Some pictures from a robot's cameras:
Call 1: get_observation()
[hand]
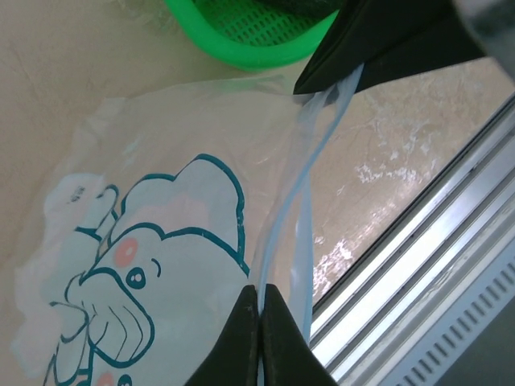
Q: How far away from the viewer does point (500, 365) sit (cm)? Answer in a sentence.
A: From the lens, point (500, 365) is about 30.8 centimetres away.
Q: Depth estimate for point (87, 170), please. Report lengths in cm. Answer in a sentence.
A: The distance from the camera to point (87, 170) comes out to 30.0 centimetres.
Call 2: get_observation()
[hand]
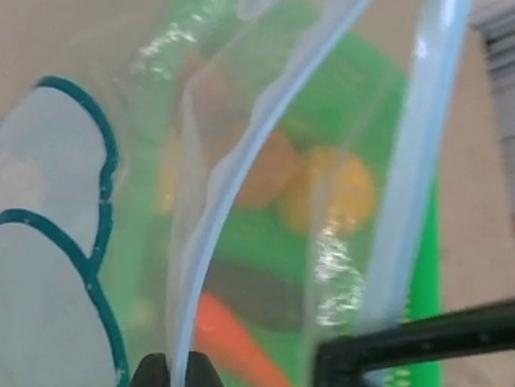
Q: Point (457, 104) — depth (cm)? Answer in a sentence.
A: Point (457, 104) is at a depth of 79.0 centimetres.
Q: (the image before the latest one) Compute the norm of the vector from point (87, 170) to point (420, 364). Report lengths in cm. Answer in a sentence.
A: A straight line from point (87, 170) to point (420, 364) would be 37.4 centimetres long.
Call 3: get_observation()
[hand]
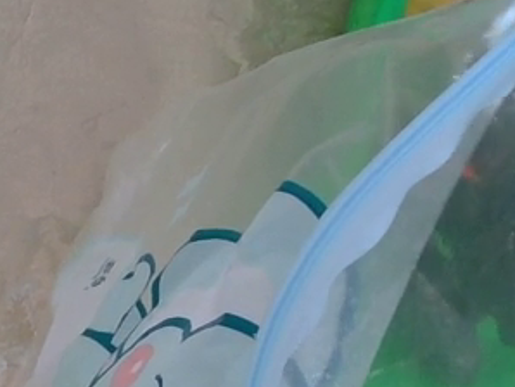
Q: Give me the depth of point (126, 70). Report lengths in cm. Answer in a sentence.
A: The photo places point (126, 70) at a depth of 35.1 centimetres.
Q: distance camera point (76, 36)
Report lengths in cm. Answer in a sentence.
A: In camera coordinates, point (76, 36) has a depth of 34.1 centimetres.
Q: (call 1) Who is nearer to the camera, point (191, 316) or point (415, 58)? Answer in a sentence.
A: Between point (191, 316) and point (415, 58), the one more in the foreground is point (415, 58).
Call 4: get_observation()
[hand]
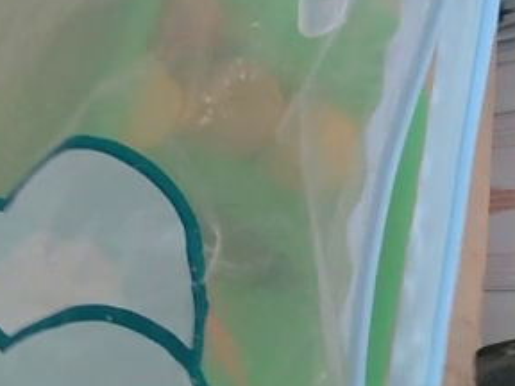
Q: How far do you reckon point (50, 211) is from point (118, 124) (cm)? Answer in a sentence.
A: The segment joining point (50, 211) and point (118, 124) has a length of 5.8 centimetres.
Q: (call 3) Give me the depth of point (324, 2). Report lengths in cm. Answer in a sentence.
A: The camera sees point (324, 2) at a depth of 40.4 centimetres.
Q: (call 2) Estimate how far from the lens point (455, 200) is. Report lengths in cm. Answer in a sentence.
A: The scene depth at point (455, 200) is 73.4 centimetres.
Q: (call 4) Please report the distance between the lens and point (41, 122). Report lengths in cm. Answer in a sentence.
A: Point (41, 122) has a depth from the camera of 36.5 centimetres.
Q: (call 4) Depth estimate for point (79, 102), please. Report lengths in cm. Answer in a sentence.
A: The distance from the camera to point (79, 102) is 37.3 centimetres.
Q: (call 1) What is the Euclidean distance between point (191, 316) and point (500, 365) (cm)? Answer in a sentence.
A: The estimated distance from point (500, 365) to point (191, 316) is 30.9 centimetres.
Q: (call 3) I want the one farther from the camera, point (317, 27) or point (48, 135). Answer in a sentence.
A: Between point (317, 27) and point (48, 135), the greater distance from the camera belongs to point (317, 27).
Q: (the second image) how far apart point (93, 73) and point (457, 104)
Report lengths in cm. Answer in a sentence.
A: The distance separating point (93, 73) and point (457, 104) is roughly 53.2 centimetres.
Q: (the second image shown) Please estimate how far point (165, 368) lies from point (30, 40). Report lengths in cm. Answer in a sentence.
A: The real-world distance between point (165, 368) and point (30, 40) is approximately 33.1 centimetres.
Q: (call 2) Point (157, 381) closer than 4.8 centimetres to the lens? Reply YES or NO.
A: NO
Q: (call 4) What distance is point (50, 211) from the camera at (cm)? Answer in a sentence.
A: Point (50, 211) sits 34.5 centimetres from the camera.
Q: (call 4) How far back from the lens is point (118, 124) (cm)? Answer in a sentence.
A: The camera is separated from point (118, 124) by 37.0 centimetres.
